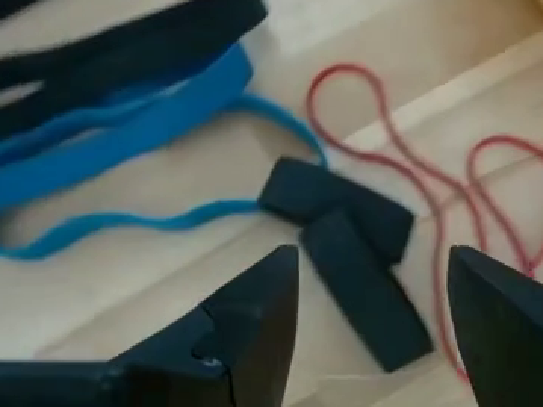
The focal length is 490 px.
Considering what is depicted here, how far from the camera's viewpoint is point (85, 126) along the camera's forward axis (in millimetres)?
207

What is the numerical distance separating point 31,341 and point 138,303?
4.4cm

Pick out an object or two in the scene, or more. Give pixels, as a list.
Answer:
- folded black band (339, 259)

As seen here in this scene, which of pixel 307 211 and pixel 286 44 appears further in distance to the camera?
pixel 286 44

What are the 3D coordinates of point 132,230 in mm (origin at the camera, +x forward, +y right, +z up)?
(204, -56, -11)

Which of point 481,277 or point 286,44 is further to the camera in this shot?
point 286,44

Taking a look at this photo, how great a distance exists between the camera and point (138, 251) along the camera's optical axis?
0.661 feet

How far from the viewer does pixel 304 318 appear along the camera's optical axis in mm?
183

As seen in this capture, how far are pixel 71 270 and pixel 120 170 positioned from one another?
4.4 centimetres

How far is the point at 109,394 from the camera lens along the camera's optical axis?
0.036 metres

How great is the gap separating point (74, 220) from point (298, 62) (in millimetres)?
114

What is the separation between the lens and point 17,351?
0.199 meters

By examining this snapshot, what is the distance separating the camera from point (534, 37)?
0.646ft

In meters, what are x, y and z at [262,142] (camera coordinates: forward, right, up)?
(0.205, -0.003, 0.025)

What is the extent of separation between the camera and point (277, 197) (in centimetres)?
17.1

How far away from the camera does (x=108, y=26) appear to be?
0.769 ft
